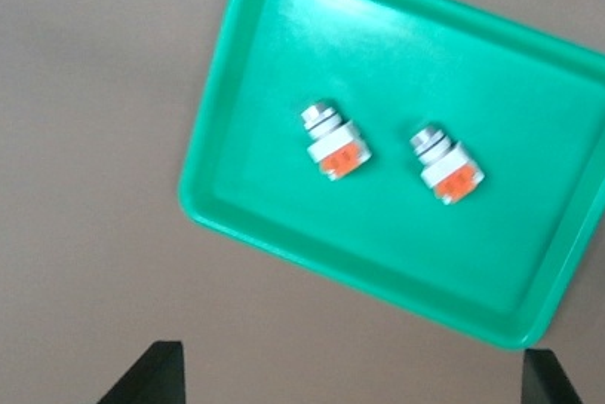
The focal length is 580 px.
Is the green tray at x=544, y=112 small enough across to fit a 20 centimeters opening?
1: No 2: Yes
1
